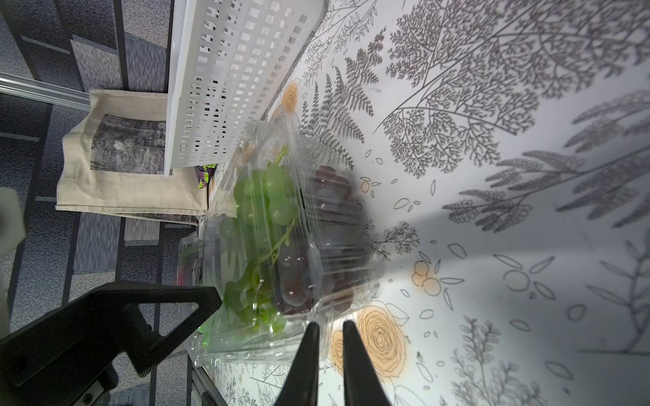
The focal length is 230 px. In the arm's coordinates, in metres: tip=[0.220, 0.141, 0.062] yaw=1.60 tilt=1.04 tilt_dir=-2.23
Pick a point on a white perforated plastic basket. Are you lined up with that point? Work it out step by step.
White perforated plastic basket: pixel (238, 43)
Going straight down, the gripper lands at: (407, 308)
Gap right in the image ≈ -0.113 m
Gap up in the image ≈ 0.192 m
Image right, in the arm's axes = (cos(yaw), sin(yaw)) = (cos(1.60), sin(1.60)) = (-0.029, 1.000)
Image up, in the arm's axes = (-sin(yaw), cos(yaw)) = (-1.000, -0.029)
Move = gap right × image right + gap up × image up = -0.113 × (-0.029, 1.000) + 0.192 × (-1.000, -0.029) = (-0.189, -0.119) m
Goal = tip + move = (0.220, 0.141) + (-0.189, -0.119) = (0.031, 0.022) m
Distance to move = √((-0.189)² + (-0.119)²) = 0.223 m
Lined up (within 0.02 m)? 0.223 ≥ 0.02, so no
